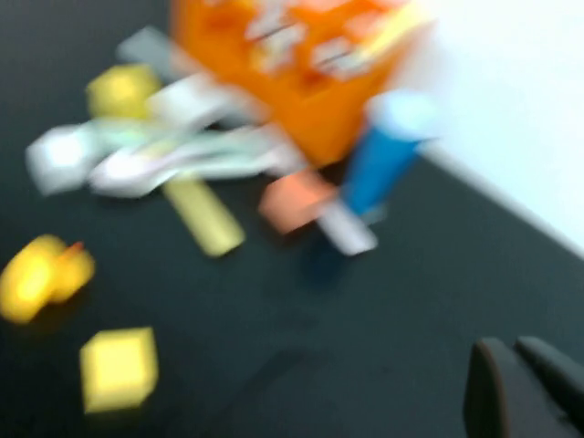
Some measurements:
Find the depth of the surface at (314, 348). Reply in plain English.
Close to 17.0 inches.
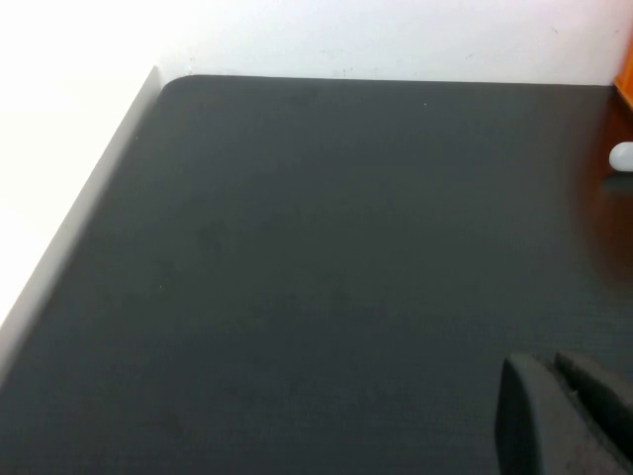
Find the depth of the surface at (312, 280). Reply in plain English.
Close to 14.6 inches.
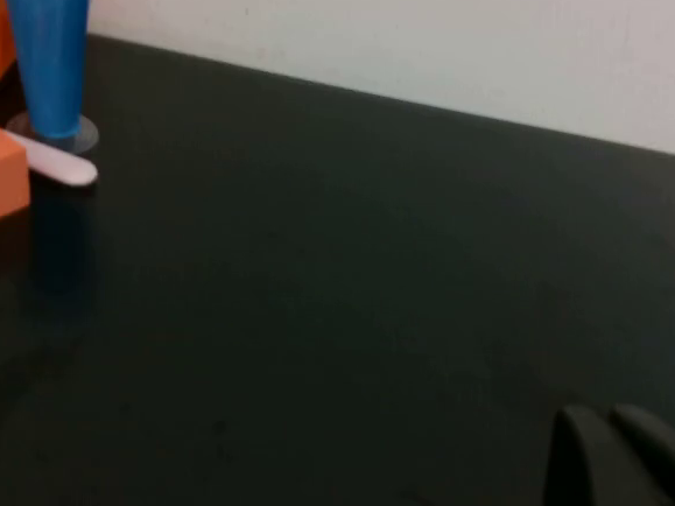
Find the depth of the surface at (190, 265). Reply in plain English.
Close to 14.1 inches.
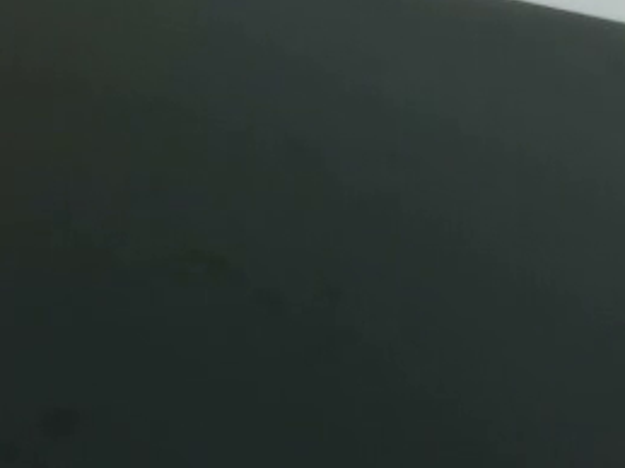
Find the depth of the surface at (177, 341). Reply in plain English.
Close to 14.5 inches.
